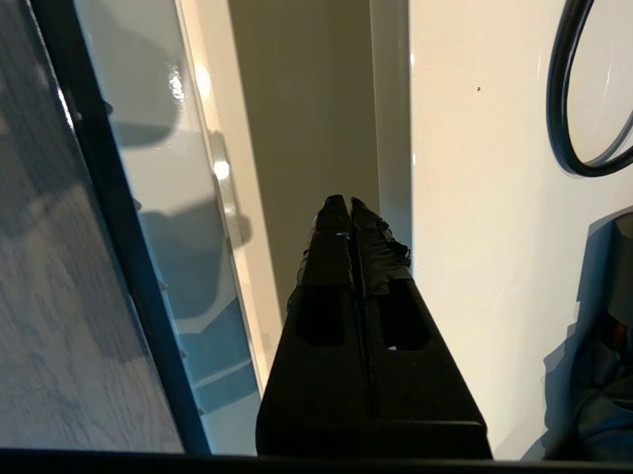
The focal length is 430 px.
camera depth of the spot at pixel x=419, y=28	108 mm
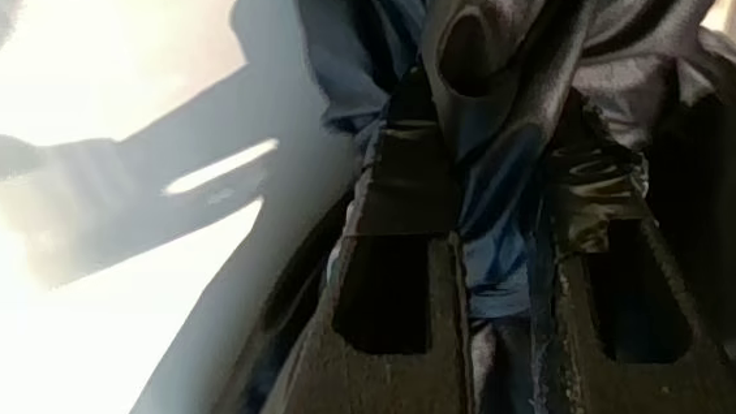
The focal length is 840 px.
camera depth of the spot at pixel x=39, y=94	126 mm
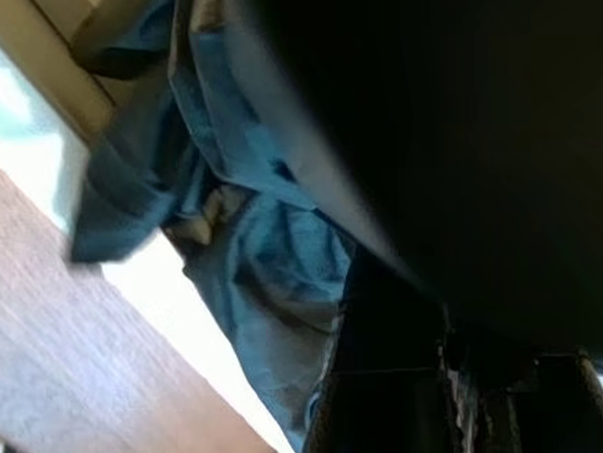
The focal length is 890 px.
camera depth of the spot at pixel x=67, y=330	753 mm
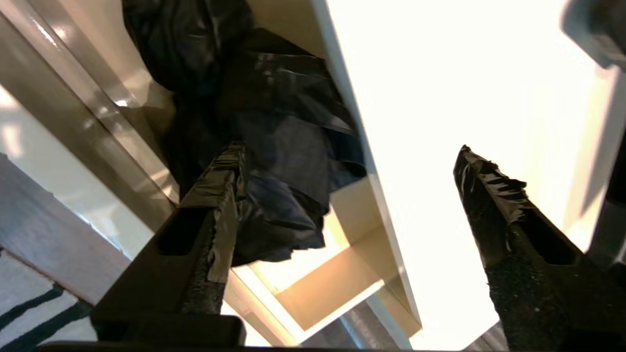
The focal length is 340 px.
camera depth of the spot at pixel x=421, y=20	172 mm
